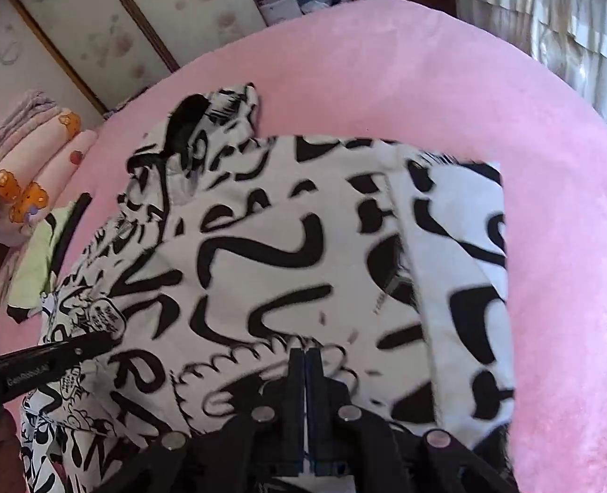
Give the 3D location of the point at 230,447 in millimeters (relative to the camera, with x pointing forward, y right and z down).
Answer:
(58, -19, 50)

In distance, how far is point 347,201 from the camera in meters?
0.214

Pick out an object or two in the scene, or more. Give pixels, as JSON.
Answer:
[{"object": "pink blanket", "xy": [583, 249]}, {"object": "pale green cloth", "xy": [36, 263]}]

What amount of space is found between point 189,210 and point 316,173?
147 mm

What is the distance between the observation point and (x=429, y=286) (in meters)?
0.157

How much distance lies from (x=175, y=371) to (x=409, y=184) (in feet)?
0.754

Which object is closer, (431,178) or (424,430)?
(424,430)

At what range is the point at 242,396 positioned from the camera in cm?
16.8

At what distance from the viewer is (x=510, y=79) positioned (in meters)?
0.263

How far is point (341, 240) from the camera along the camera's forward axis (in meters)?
0.200

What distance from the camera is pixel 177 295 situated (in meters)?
0.239

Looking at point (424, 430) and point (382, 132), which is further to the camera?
point (382, 132)

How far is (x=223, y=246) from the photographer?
249mm

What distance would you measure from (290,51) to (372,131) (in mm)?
478

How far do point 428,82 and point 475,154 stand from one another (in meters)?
0.156

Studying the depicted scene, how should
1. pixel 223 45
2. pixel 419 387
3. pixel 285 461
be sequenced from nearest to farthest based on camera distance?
pixel 285 461 < pixel 419 387 < pixel 223 45

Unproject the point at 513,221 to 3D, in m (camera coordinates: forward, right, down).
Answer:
(0.181, 0.162, -0.025)

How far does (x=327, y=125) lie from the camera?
1.039 ft
